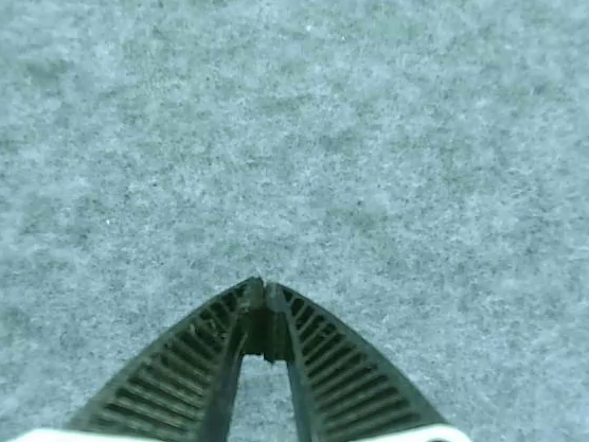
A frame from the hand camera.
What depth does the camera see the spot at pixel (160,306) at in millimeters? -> Around 148 mm
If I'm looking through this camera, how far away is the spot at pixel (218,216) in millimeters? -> Around 151 mm
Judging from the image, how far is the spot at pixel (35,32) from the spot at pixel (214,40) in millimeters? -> Around 61 mm
